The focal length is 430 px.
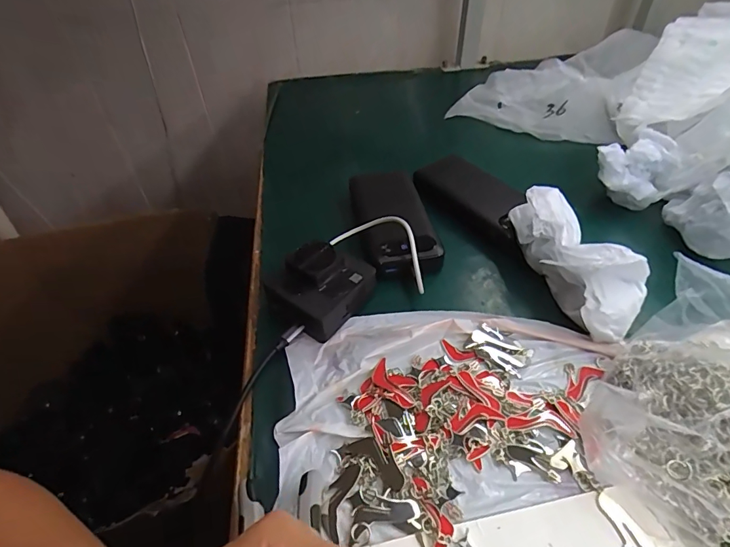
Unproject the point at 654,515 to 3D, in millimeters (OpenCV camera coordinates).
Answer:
(180, 151, 269)

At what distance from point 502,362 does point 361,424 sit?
12.2 centimetres

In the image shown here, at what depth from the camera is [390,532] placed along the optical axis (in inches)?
10.54

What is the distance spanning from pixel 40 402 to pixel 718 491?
114.7 cm

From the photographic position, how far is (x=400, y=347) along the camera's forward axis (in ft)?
1.156

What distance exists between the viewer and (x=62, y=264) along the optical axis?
860mm

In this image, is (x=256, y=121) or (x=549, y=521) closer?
(x=549, y=521)

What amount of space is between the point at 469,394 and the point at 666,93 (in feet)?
1.465

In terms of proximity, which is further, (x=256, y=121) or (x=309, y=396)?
(x=256, y=121)

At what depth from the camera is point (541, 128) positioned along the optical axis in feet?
1.997

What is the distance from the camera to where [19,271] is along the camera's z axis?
0.845 metres

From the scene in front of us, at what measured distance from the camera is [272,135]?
74.0 cm

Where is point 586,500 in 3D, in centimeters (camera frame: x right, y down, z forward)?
(14.2, 14.6, 27.6)

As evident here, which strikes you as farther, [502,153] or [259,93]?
[259,93]

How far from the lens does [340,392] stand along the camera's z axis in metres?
0.332

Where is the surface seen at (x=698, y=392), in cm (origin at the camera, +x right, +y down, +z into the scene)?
(22.7, 8.2, 29.5)

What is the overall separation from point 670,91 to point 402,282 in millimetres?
399

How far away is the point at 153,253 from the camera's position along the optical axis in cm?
88.0

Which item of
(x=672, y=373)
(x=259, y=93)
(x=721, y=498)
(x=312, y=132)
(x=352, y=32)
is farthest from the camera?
(x=352, y=32)

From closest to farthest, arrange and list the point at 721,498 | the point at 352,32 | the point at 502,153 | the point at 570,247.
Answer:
the point at 721,498
the point at 570,247
the point at 502,153
the point at 352,32

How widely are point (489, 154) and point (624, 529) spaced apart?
49.1cm

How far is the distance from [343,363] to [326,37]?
0.927m

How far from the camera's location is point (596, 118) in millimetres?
585
